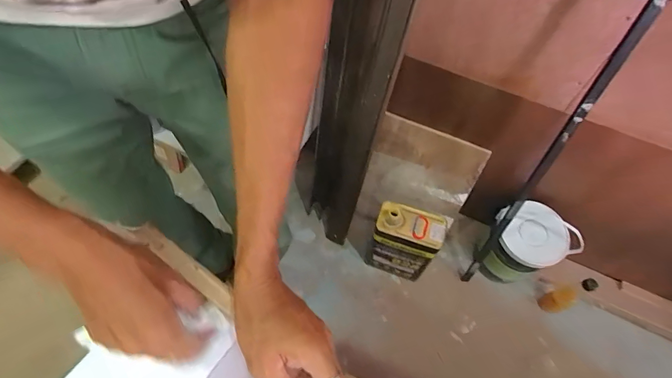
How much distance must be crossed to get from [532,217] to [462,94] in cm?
41.5

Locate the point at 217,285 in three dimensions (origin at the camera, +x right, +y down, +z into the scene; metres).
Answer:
(-0.116, 0.095, 0.369)

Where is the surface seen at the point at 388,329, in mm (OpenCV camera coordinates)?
(150, 406, 1083)

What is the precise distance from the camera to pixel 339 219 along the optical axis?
1.143 metres

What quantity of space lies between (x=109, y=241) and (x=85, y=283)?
33mm

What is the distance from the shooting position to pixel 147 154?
594 mm

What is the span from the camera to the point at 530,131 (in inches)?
35.15

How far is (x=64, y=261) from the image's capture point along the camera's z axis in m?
0.268

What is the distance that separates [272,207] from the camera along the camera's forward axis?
12.37 inches

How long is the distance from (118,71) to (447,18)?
611 millimetres

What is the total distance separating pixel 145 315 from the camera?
0.288 meters

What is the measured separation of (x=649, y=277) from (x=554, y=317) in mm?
325

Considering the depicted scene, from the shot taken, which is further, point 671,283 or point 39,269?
point 671,283

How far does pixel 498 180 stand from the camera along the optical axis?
3.374ft

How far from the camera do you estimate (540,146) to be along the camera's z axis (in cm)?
87.7

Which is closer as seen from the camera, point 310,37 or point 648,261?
point 310,37

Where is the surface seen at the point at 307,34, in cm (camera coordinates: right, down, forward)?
(-2.0, -11.0, 26.7)

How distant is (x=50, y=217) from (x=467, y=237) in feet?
3.886

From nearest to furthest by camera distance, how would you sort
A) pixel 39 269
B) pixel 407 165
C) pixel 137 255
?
pixel 39 269
pixel 137 255
pixel 407 165

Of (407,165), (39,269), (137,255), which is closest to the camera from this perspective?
(39,269)

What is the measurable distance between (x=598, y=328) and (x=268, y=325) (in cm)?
135.1

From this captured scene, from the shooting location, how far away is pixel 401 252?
3.327ft

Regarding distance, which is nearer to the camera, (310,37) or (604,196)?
(310,37)
